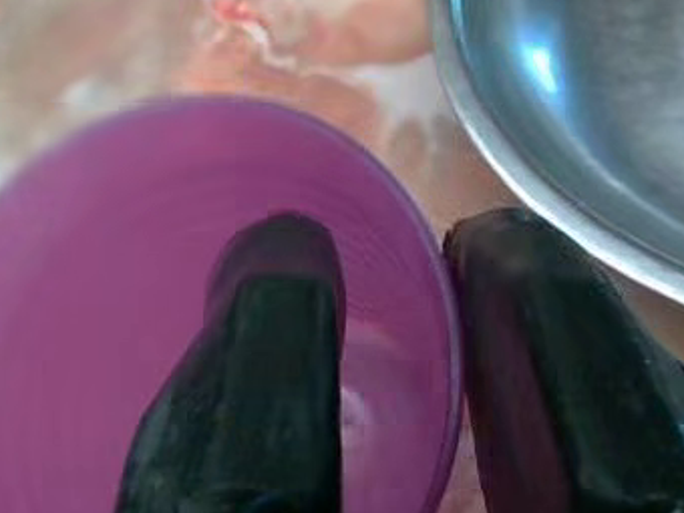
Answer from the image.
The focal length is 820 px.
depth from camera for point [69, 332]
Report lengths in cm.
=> around 14.2 cm
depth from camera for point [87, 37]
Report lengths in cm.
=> around 30.5 cm
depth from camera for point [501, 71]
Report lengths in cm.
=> around 17.4 cm
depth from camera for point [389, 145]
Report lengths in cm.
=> around 21.1 cm
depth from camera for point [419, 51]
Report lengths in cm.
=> around 22.1 cm
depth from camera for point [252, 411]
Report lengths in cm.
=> around 6.4 cm
